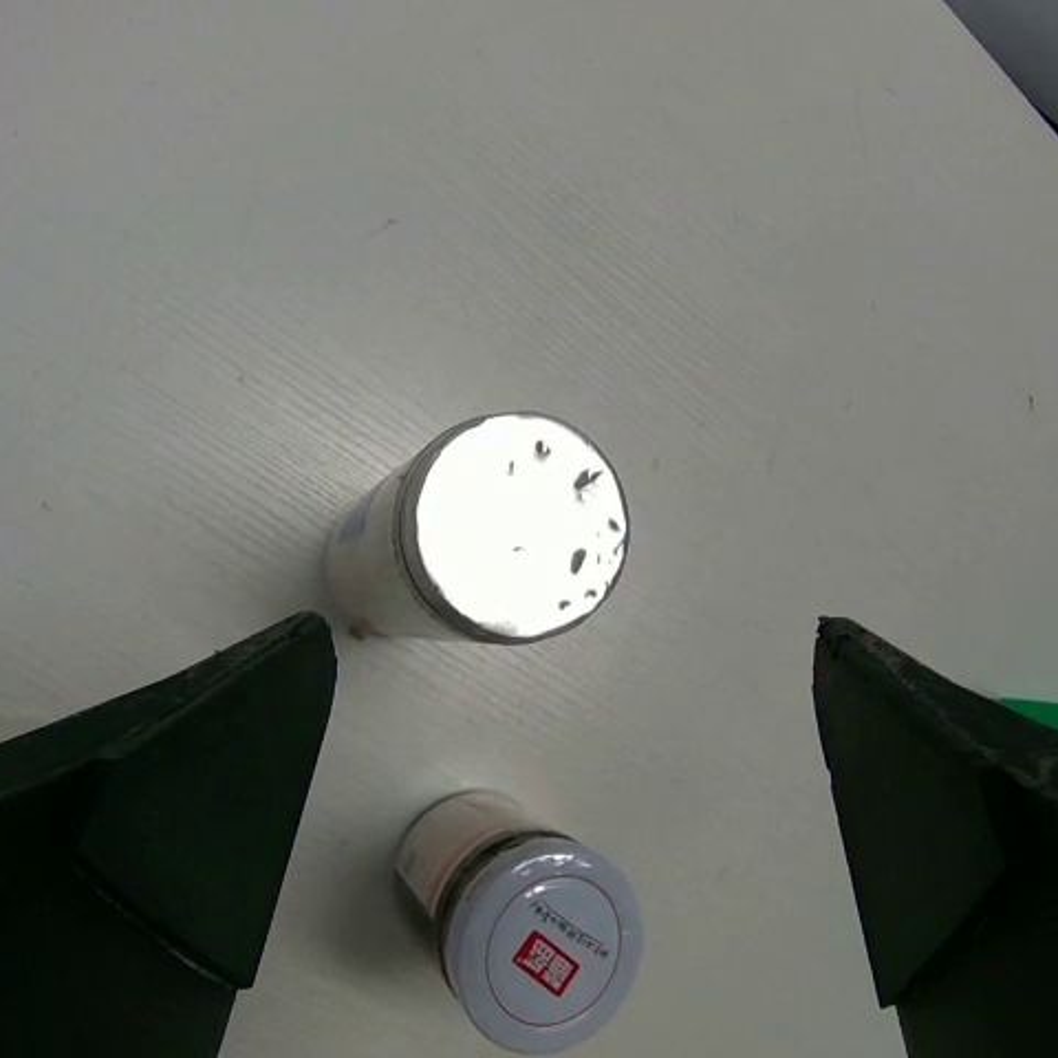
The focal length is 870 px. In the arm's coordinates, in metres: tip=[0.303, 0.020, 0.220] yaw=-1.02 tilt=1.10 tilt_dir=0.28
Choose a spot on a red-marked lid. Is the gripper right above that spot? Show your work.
Red-marked lid: pixel (541, 951)
Going straight down, the gripper lands at: (452, 642)
Error right in the image ~ 0.045 m
Error up in the image ~ -0.091 m
Image right, in the arm's axes = (cos(yaw), sin(yaw)) = (cos(-1.02), sin(-1.02)) = (0.523, -0.852)
Image up, in the arm's axes = (-sin(yaw), cos(yaw)) = (0.852, 0.523)
Move = error right * image right + error up * image up = 0.045 * (0.523, -0.852) + (-0.091) * (0.852, 0.523) = (-0.054, -0.086) m
New position = tip + move = (0.303, 0.020) + (-0.054, -0.086) = (0.249, -0.066) m
Distance to move = sqrt((-0.054)**2 + (-0.086)**2) = 0.102 m
Lined up (within 0.02 m)? 0.102 >= 0.02, so no
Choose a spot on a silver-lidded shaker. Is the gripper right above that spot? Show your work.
Silver-lidded shaker: pixel (512, 532)
Going straight down, the gripper lands at: (452, 642)
Error right in the image ~ 0.013 m
Error up in the image ~ 0.027 m
Image right, in the arm's axes = (cos(yaw), sin(yaw)) = (cos(-1.02), sin(-1.02)) = (0.523, -0.852)
Image up, in the arm's axes = (-sin(yaw), cos(yaw)) = (0.852, 0.523)
Move = error right * image right + error up * image up = 0.013 * (0.523, -0.852) + 0.027 * (0.852, 0.523) = (0.030, 0.003) m
New position = tip + move = (0.303, 0.020) + (0.030, 0.003) = (0.333, 0.023) m
Distance to move = sqrt(0.030**2 + 0.003**2) = 0.030 m
Lined up (within 0.02 m)? 0.030 >= 0.02, so no
